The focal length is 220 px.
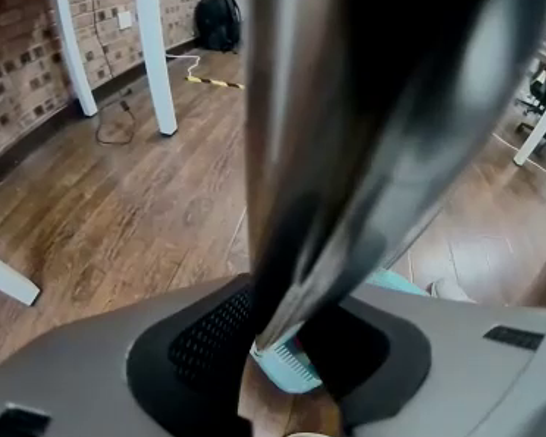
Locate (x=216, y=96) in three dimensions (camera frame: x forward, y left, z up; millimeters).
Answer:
(1026, 307, 637)

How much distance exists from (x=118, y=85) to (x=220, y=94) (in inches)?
24.84

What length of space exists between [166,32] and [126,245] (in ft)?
4.92

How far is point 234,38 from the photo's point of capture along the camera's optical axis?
1.44 meters

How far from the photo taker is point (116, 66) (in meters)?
0.89

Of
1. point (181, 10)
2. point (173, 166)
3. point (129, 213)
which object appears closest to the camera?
point (129, 213)

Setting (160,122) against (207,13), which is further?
(207,13)

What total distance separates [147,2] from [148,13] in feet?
0.12

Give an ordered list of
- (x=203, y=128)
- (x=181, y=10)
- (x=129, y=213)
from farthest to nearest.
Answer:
(x=181, y=10) > (x=203, y=128) > (x=129, y=213)

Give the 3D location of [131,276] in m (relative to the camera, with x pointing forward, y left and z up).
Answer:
(0.514, 0.349, -0.159)

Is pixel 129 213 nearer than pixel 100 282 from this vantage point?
No

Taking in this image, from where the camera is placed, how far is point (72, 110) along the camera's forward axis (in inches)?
30.34

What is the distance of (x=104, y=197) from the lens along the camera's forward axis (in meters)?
0.62

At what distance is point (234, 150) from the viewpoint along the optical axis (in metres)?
0.81

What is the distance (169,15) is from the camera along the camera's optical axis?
40.75 inches

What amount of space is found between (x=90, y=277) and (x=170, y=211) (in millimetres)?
284

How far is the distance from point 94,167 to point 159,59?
1.511ft

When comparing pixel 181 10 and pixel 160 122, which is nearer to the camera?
pixel 160 122

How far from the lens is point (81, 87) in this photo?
701 mm

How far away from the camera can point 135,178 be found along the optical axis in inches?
26.64

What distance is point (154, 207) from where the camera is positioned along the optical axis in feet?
2.06

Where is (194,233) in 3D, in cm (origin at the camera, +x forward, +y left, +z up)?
(60.4, 21.5, -4.7)

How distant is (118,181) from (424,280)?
1018mm
